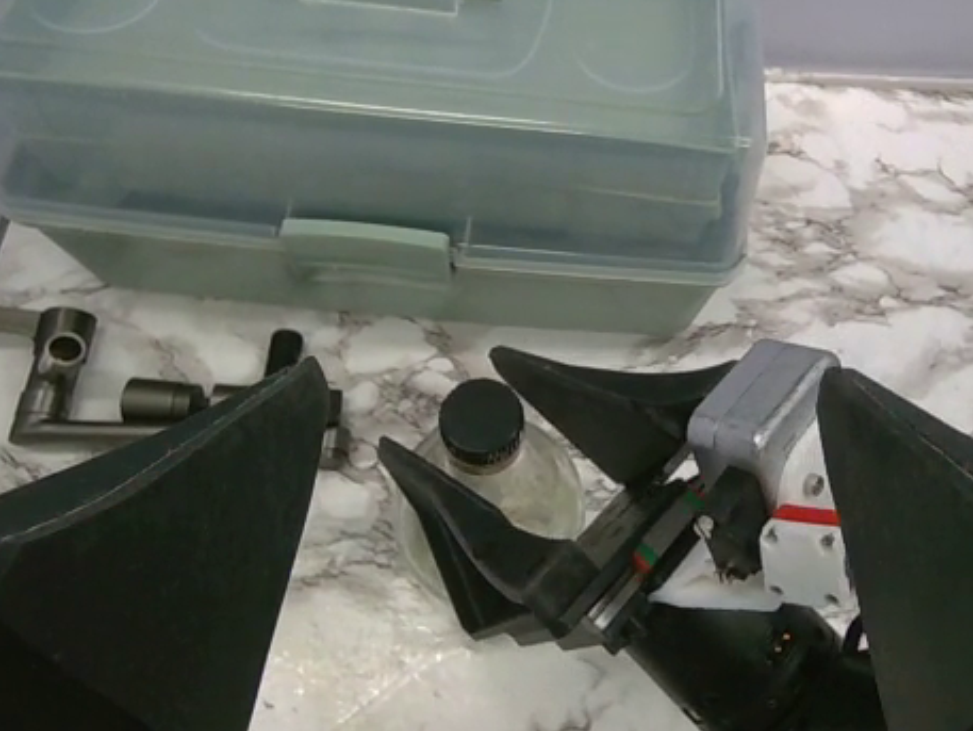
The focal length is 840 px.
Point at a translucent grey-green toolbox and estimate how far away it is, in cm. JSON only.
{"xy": [269, 77], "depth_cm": 39.4}
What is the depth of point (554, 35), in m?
0.420
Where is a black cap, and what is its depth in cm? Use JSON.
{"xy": [482, 420], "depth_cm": 27.6}
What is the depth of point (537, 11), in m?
0.429
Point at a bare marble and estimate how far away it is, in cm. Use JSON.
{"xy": [965, 244], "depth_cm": 65.1}
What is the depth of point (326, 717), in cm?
44.9
